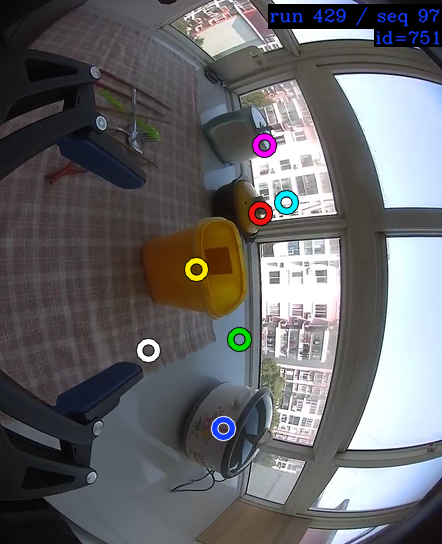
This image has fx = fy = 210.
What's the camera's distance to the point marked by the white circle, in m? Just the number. 0.358
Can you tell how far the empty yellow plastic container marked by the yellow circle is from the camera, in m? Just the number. 0.275
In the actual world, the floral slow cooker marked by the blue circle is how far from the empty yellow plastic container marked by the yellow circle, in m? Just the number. 0.348
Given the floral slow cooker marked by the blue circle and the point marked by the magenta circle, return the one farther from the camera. point marked by the magenta circle
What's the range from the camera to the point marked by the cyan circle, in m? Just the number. 0.639
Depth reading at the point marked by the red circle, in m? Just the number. 0.515
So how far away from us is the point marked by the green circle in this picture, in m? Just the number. 0.648
